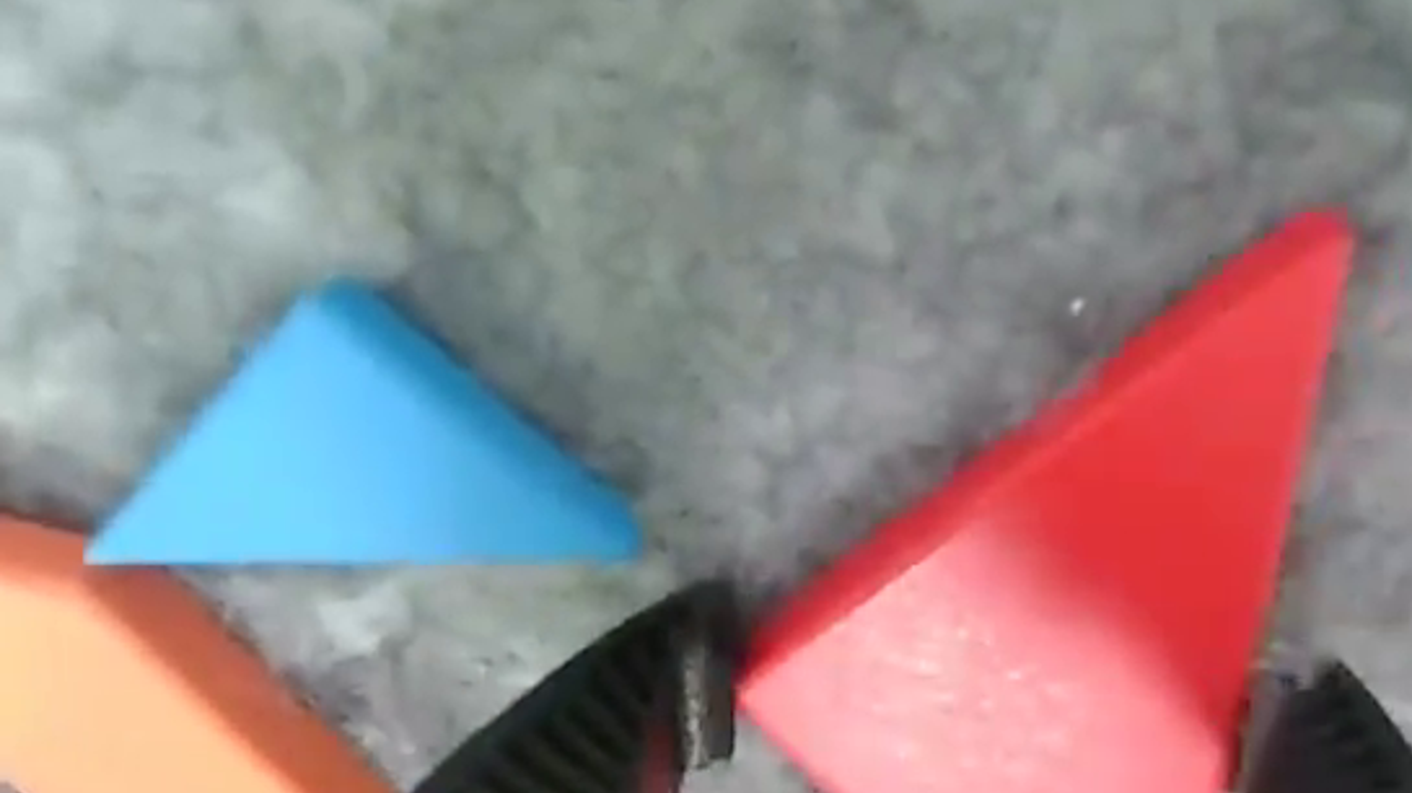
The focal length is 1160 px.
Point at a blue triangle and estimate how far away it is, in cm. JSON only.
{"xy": [361, 454], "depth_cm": 9.9}
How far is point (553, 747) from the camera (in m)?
0.10
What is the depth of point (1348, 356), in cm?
10.2
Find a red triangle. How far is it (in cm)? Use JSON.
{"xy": [1066, 649], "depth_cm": 10.6}
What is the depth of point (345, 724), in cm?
12.1
